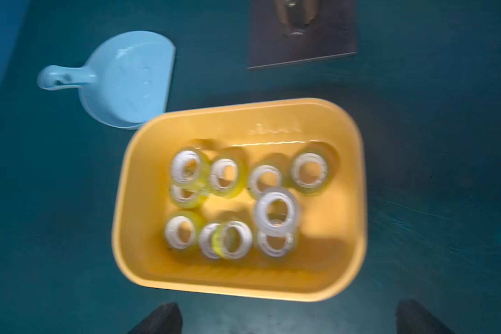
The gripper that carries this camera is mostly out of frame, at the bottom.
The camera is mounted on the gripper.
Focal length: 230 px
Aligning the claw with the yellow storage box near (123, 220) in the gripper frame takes 17 cm left and 5 cm down.
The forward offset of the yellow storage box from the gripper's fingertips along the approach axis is 14 cm.
